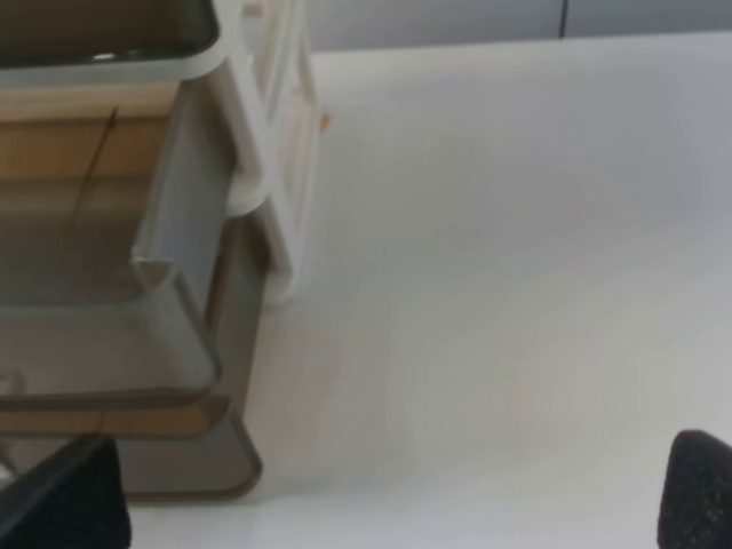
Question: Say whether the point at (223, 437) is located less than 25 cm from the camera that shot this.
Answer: no

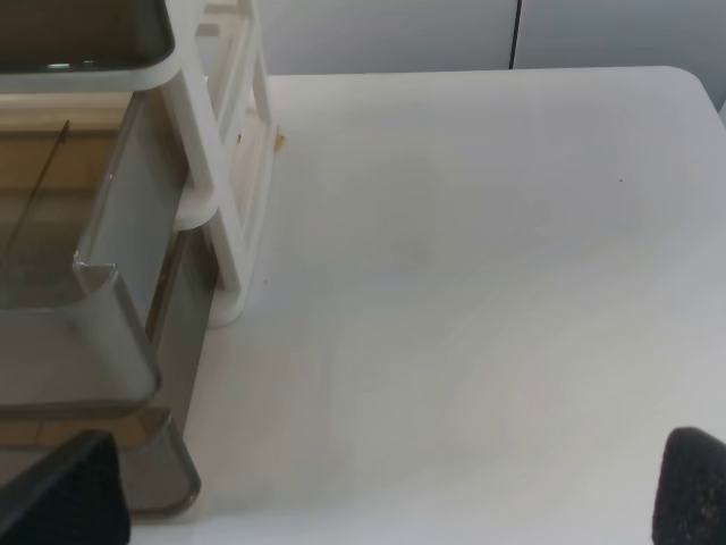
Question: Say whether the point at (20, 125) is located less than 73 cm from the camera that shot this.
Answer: yes

